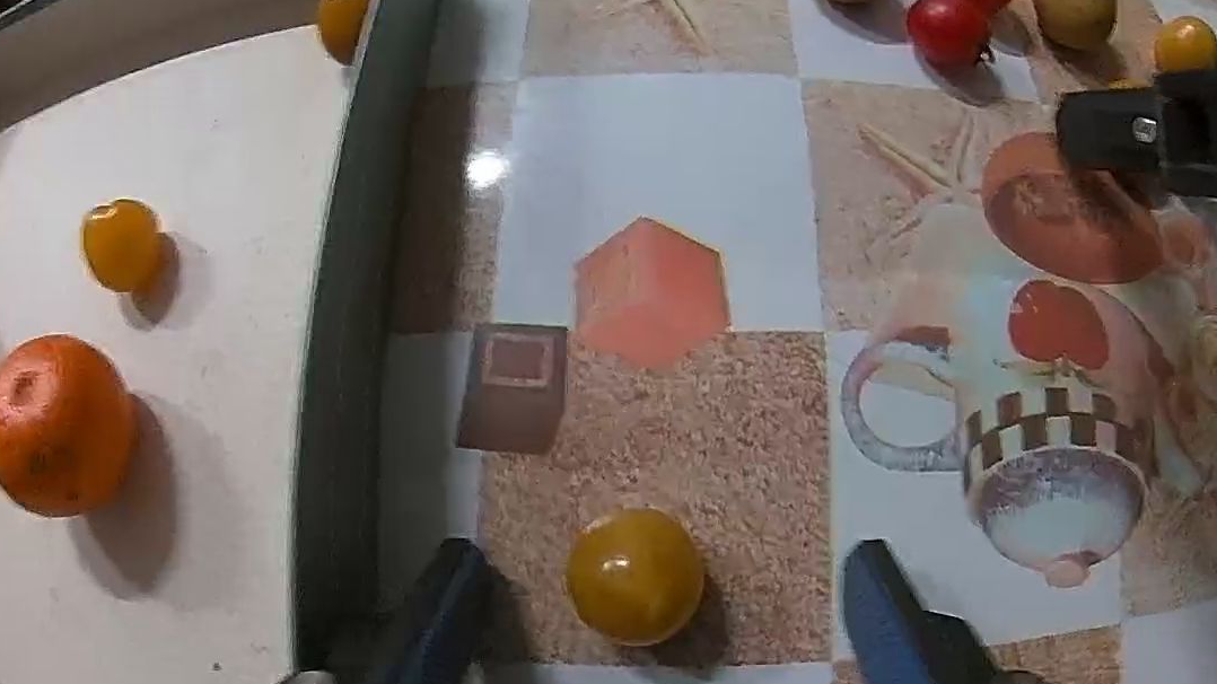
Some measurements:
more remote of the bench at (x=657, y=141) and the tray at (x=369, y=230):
the bench
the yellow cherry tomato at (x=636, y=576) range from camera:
0.105 meters
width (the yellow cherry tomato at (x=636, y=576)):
0.023 meters
